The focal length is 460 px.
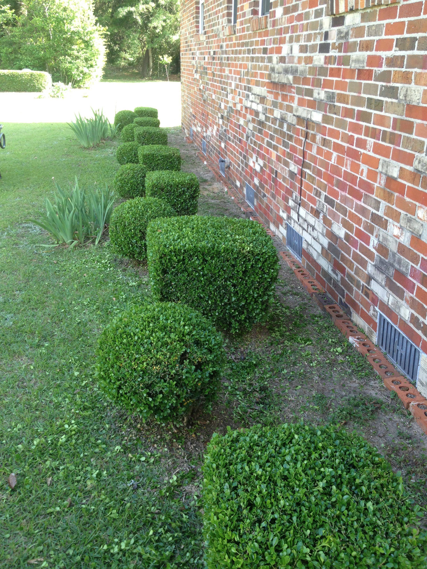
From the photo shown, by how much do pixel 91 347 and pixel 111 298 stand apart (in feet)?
2.53

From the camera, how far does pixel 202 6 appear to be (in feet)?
30.8

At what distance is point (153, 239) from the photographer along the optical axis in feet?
10.8

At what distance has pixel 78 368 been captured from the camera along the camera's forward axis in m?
3.00

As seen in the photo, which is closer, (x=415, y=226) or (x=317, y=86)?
(x=415, y=226)

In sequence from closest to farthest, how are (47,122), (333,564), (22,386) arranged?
(333,564)
(22,386)
(47,122)

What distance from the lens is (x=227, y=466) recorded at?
1547 millimetres

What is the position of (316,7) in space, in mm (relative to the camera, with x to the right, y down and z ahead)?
(787, -2123, 3547)

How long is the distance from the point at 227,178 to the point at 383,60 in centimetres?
488

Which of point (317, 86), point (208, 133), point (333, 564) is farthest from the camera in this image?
point (208, 133)

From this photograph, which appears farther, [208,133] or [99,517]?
[208,133]

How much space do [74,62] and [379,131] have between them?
27530mm

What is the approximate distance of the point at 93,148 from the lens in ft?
34.4

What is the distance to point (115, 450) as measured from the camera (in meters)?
2.34

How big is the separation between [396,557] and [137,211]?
363 cm

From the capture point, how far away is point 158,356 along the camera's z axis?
2203mm

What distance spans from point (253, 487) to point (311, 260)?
113 inches

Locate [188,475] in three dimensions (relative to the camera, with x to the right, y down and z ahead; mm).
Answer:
(-119, 914, 2211)

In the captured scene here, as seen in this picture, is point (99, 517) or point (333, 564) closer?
point (333, 564)

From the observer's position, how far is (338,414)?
99.6 inches

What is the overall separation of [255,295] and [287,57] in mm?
2496

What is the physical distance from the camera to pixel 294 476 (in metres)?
1.45

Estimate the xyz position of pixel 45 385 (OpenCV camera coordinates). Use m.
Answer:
(-1.03, 0.62, 2.83)
